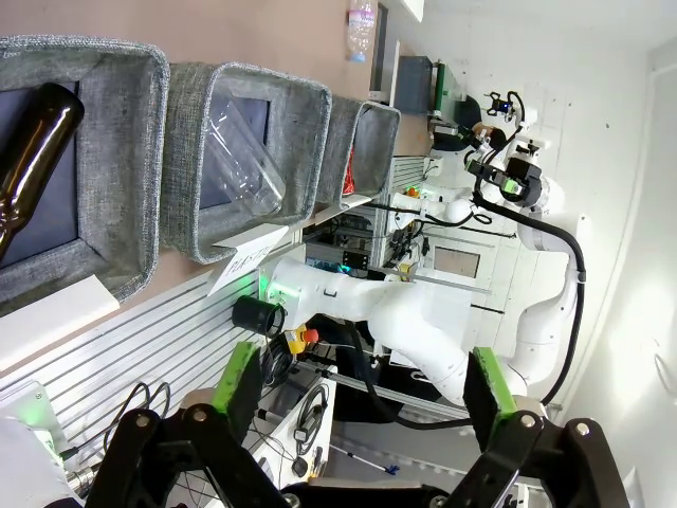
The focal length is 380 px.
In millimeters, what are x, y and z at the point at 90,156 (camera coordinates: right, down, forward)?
(-239, -100, 307)

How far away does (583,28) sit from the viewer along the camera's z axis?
86.59 inches

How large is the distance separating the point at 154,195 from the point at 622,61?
10.999ft

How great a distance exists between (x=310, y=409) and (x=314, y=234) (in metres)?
1.416

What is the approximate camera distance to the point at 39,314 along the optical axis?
0.252 m

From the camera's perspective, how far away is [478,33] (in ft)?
8.692

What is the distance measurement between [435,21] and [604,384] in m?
3.318

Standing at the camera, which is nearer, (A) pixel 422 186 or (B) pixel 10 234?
(B) pixel 10 234

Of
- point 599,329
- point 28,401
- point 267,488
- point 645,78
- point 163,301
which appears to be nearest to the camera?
point 267,488

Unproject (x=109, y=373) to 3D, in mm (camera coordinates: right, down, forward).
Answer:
(-391, 194, 555)

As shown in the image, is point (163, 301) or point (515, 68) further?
point (515, 68)

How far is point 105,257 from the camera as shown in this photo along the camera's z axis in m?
0.355

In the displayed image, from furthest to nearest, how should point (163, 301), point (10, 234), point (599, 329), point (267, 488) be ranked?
point (599, 329) > point (163, 301) > point (10, 234) > point (267, 488)

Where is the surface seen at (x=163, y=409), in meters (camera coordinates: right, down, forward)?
(-0.362, 0.308, 0.696)

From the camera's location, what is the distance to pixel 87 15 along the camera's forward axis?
262mm

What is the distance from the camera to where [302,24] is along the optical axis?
0.608 meters

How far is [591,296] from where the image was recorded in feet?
8.888

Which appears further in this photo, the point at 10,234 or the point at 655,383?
the point at 655,383

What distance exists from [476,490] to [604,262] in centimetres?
330.6

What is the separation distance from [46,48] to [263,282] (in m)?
0.816

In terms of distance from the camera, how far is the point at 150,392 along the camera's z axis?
0.660m

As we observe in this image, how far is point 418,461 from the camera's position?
2.839 meters

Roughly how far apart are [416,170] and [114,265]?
2.220 meters
